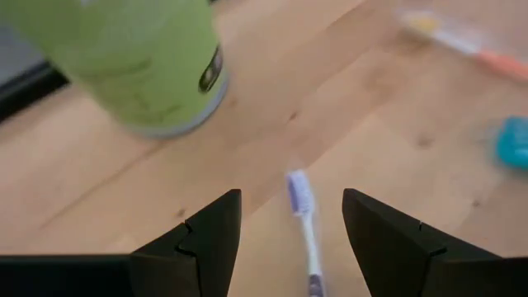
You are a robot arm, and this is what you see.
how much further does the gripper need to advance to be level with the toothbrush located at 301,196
58 mm.
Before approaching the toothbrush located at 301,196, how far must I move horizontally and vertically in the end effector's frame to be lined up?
13 mm right; 32 mm down.
